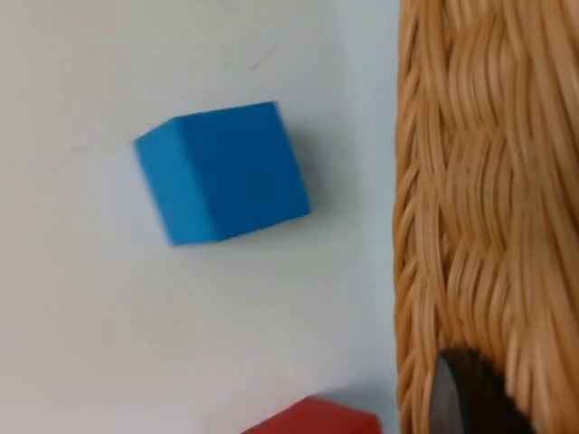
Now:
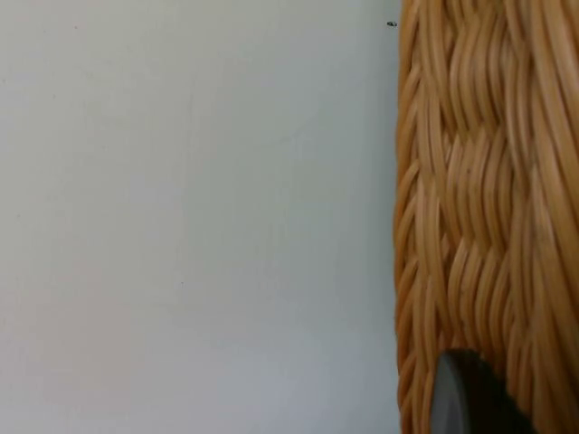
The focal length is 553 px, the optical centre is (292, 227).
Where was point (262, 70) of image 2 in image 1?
out of view
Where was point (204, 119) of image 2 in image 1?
out of view
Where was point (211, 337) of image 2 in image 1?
out of view
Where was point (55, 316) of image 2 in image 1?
out of view
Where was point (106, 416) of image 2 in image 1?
out of view
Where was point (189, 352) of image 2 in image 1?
out of view
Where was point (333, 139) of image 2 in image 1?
out of view
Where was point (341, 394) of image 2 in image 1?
out of view
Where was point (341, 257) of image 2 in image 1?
out of view
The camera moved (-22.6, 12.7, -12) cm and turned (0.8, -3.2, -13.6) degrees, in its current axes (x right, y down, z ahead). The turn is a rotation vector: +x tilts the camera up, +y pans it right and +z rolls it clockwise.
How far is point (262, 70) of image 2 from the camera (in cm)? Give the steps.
Match in image 1: out of view, so can't triangulate
Depth by eye ≈ 26.3 cm
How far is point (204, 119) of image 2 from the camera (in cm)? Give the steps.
Match in image 1: out of view, so can't triangulate
Depth by eye ≈ 24.7 cm
